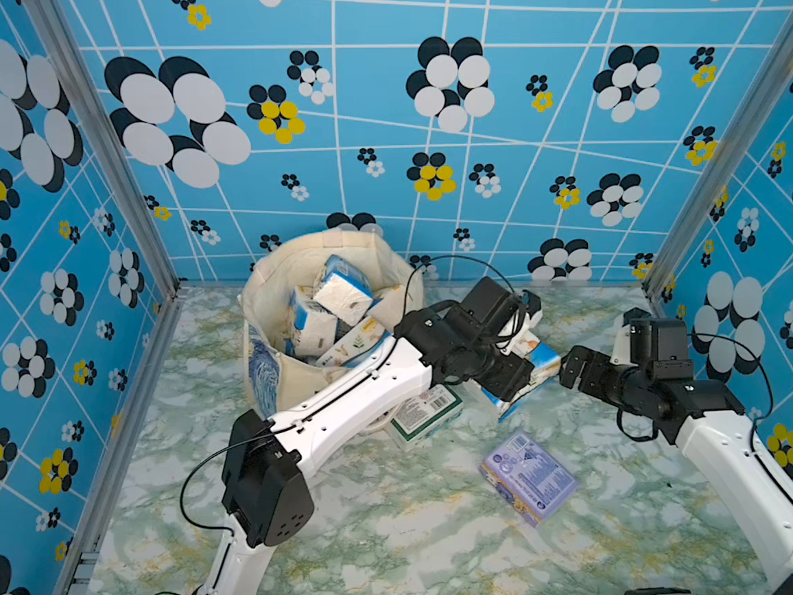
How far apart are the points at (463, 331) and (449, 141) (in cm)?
53.9
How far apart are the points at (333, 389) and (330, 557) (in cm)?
44.0
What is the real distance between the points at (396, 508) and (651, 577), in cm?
42.4
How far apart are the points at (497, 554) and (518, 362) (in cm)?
35.8
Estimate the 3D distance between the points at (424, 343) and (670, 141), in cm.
76.9
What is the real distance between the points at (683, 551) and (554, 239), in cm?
67.2
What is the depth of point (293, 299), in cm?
96.5
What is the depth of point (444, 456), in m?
0.949
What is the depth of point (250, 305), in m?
0.835
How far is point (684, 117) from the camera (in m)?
0.945
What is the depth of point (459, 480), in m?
0.920
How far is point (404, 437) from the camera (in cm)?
91.8
